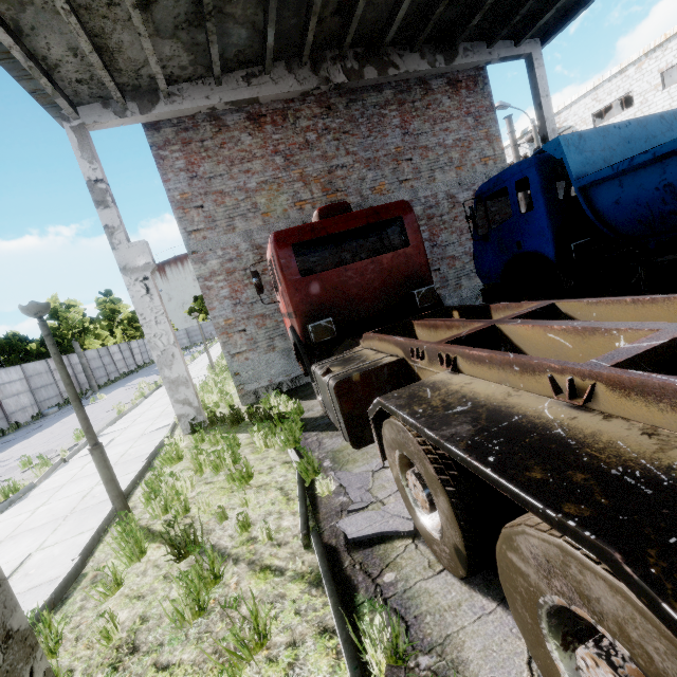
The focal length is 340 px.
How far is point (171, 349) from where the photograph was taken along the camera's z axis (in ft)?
27.8

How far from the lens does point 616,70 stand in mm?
23297

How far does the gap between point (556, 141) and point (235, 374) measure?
29.0ft

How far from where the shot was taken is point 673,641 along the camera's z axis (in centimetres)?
94

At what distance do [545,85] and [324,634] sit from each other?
47.9ft

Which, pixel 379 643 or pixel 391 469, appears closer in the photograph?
pixel 379 643

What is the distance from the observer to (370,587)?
9.11ft

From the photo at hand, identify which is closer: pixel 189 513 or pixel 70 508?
pixel 189 513

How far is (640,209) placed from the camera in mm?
5098

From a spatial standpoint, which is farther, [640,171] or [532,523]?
[640,171]

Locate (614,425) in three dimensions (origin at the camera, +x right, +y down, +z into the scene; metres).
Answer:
(1.25, 0.40, 1.54)

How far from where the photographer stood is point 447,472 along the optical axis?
2.24 metres

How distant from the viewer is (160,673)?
8.51 ft

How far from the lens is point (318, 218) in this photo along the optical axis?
656 centimetres

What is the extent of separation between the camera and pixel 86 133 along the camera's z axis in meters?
7.72

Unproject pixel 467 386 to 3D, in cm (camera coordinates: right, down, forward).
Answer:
(94, 35, 249)

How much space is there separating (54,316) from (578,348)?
46025mm

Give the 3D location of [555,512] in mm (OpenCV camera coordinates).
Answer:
(753, 602, 1172)

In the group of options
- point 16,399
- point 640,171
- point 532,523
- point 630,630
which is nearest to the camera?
point 630,630

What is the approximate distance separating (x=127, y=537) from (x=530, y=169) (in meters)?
8.50

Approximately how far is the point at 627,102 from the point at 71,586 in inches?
1920

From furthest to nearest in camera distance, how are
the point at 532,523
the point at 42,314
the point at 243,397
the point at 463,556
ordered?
1. the point at 243,397
2. the point at 42,314
3. the point at 463,556
4. the point at 532,523

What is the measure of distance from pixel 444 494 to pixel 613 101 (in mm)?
34221
